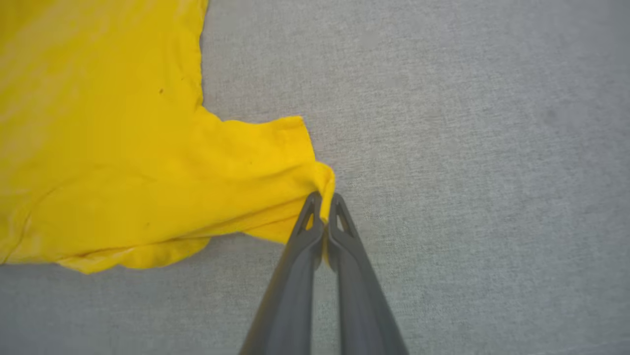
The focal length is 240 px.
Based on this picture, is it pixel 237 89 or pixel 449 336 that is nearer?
pixel 449 336

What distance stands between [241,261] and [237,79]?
12.7 centimetres

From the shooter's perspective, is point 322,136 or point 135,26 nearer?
point 322,136

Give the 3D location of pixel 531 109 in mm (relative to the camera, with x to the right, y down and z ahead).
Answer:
(134, -42, 147)

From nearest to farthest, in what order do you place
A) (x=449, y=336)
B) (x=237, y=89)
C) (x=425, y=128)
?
(x=449, y=336) < (x=425, y=128) < (x=237, y=89)

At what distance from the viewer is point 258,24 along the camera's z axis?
0.194 metres

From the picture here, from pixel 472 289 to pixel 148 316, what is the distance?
19.1 cm

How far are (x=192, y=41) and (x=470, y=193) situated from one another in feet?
0.735

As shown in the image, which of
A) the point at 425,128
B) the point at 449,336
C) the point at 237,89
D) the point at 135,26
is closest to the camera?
the point at 449,336

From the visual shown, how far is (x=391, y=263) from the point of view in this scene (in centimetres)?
13.4

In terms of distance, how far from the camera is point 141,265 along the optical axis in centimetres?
13.6

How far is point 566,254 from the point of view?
0.128 m

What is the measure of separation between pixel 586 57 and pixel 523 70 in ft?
0.159

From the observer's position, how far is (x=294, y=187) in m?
0.135

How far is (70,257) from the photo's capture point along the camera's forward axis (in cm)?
15.1

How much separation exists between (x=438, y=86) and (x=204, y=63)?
171 millimetres

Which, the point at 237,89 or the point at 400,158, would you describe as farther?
the point at 237,89

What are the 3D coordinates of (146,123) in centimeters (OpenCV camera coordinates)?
(-12.2, -3.8, 17.0)

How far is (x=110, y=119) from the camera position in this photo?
0.175 meters

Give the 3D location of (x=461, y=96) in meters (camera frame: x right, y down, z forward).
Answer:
(0.093, -0.051, 0.154)

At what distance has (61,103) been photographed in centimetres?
18.5

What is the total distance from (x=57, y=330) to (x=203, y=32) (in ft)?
0.801

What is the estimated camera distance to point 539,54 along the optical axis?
6.25 inches
